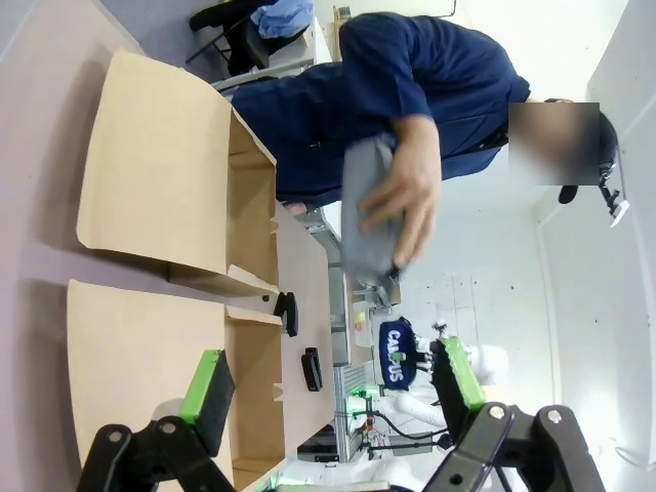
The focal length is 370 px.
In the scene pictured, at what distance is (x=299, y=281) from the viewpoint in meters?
0.959

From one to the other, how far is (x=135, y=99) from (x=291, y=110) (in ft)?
1.480

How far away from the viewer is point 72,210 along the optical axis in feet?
0.967

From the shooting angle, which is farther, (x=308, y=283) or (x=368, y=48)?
(x=308, y=283)

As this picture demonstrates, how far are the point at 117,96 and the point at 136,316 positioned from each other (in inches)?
8.57

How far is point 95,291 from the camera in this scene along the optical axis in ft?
0.861

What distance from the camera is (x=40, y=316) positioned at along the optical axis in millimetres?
245

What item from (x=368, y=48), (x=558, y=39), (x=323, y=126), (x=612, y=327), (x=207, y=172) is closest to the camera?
(x=207, y=172)

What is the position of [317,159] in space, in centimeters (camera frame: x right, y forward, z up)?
(-2.4, 79.2, 20.1)

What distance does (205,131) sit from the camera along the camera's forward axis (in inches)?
16.39

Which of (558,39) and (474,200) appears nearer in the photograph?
(558,39)

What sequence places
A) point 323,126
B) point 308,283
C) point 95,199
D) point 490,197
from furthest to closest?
1. point 490,197
2. point 308,283
3. point 323,126
4. point 95,199

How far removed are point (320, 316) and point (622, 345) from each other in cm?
229.5

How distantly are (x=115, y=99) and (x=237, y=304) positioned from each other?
15.56 inches

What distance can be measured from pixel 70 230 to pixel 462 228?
146.50 inches

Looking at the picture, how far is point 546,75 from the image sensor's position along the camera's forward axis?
2.120 m

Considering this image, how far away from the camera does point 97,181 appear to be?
0.942 ft

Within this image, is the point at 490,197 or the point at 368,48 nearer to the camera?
the point at 368,48

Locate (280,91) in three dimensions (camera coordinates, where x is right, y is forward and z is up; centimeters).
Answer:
(-10.3, 74.2, 34.2)

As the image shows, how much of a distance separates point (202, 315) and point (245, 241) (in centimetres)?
26.5

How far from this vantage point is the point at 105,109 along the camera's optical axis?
0.296 meters

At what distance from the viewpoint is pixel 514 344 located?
10.431ft

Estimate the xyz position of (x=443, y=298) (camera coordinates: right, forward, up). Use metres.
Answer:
(1.124, 3.493, -0.463)
